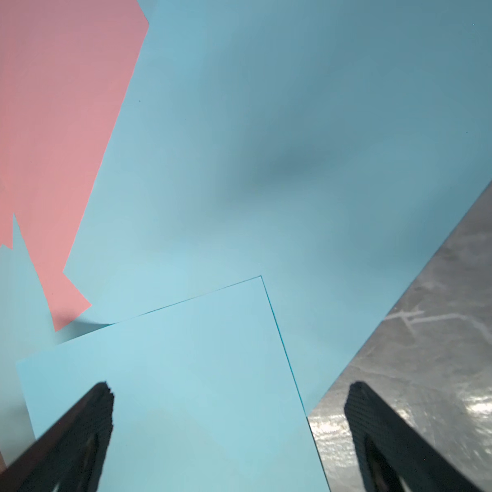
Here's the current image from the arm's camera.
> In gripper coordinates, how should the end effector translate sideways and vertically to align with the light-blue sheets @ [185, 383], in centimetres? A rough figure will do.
Move 3 cm to the left and 8 cm down.
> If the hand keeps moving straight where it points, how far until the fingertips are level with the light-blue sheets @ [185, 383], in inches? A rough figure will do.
3 in forward.
